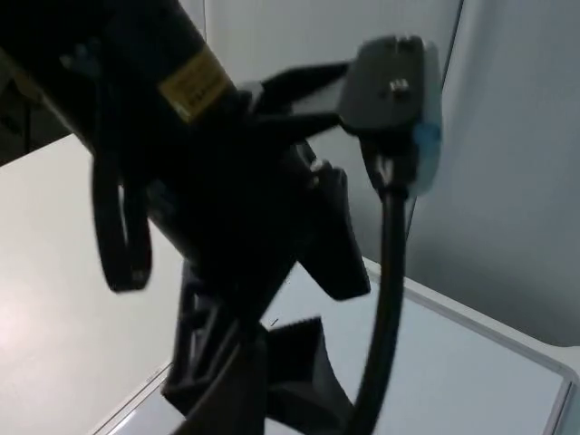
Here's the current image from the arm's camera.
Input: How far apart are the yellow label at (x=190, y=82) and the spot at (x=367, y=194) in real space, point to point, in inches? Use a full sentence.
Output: The spot at (x=367, y=194) lies at a distance from the yellow label at (x=190, y=82) of about 26.6 inches.
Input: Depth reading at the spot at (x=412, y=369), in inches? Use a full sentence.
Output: The spot at (x=412, y=369) has a depth from the camera of 25.2 inches.
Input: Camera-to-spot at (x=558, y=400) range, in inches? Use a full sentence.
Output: The estimated depth of the spot at (x=558, y=400) from the camera is 24.3 inches.
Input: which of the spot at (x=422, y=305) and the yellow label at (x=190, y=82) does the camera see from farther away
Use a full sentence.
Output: Comparing how far the spot at (x=422, y=305) and the yellow label at (x=190, y=82) are from the camera, the farther is the spot at (x=422, y=305).
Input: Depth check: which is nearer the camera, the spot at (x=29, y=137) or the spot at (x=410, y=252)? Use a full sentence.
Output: Comparing the spot at (x=29, y=137) and the spot at (x=410, y=252), the smaller distance from the camera belongs to the spot at (x=410, y=252).
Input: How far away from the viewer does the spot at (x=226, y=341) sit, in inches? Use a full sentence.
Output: Measured from the camera, the spot at (x=226, y=341) is 7.7 inches away.
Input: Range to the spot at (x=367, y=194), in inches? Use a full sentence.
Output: Along the camera's viewing axis, the spot at (x=367, y=194) is 32.6 inches out.
